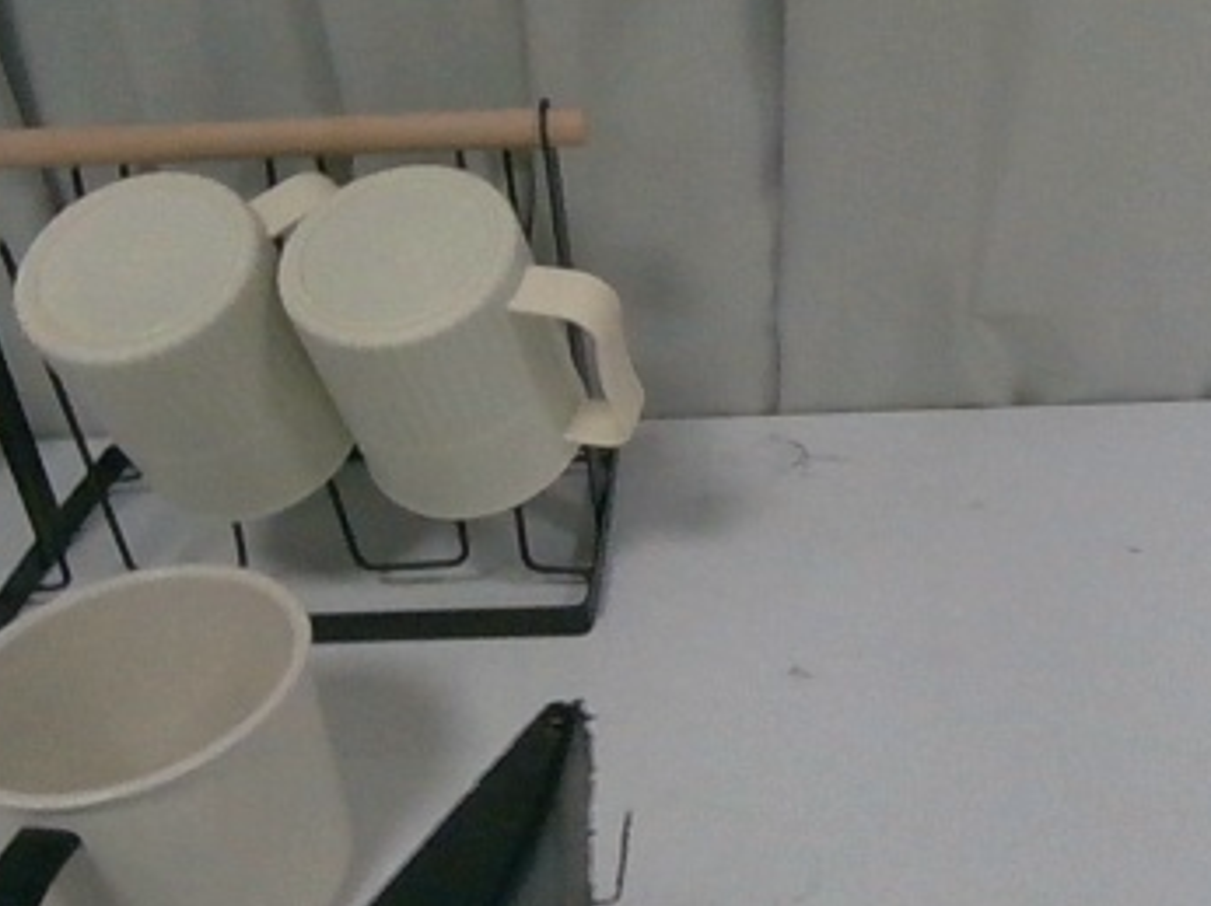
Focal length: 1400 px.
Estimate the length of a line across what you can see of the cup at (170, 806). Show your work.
Real span ≈ 8.4 cm
Edges: (12, 838), (338, 774)
Apparent span = √((338 − 12)² + (838 − 774)²) = 332 px
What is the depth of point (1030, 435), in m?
0.63
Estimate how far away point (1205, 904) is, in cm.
40.4
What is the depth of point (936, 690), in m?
0.49
